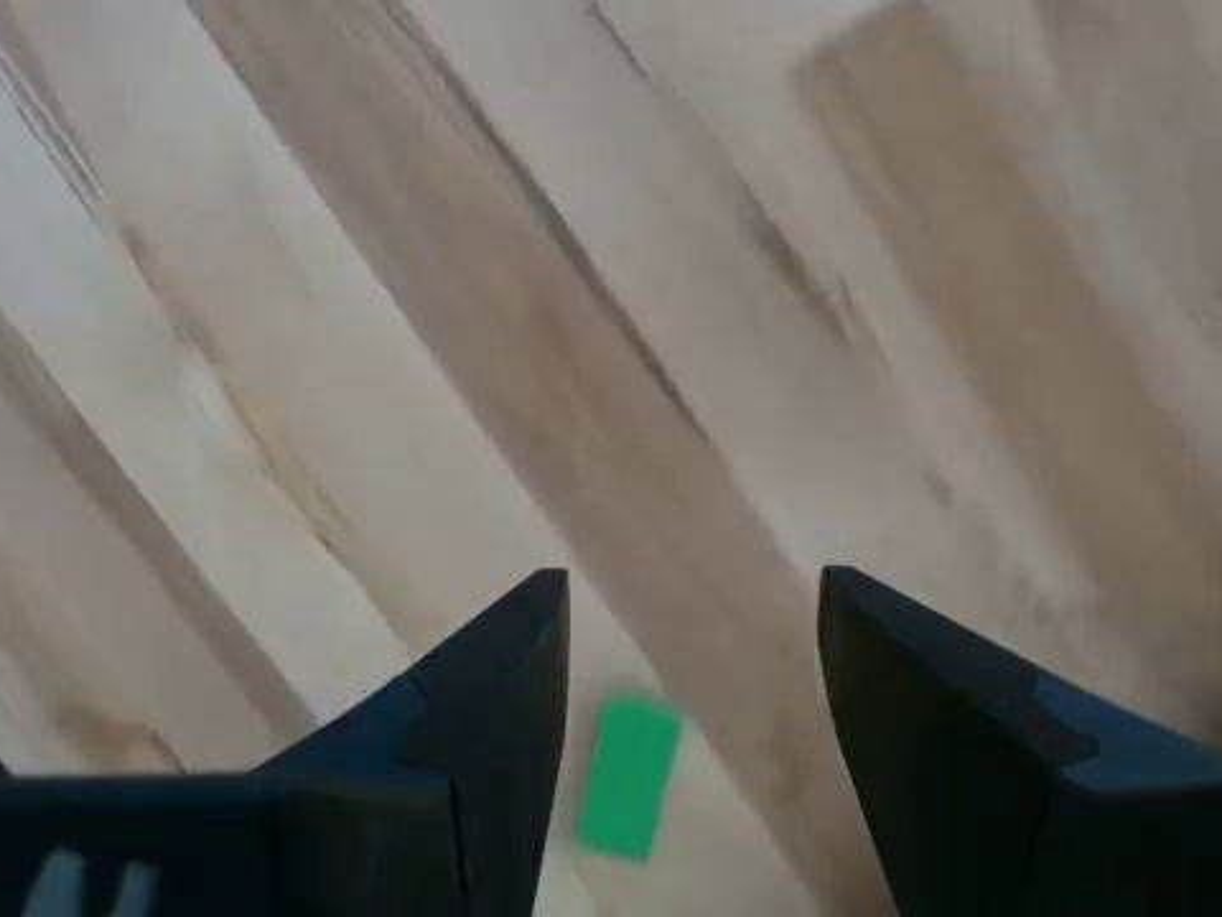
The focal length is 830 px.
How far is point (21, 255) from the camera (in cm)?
20.2
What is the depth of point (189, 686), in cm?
22.6
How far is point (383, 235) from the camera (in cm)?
19.0
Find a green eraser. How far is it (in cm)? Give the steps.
Pixel: (627, 775)
Edges: (588, 769), (669, 784)
Size in pixels = sqrt((669 - 588)^2 + (784 - 769)^2) = 82 px
True size: about 2.1 cm
Depth = focal length * true size / size in pixels = 830 * 2.1 / 82 = 21.3 cm
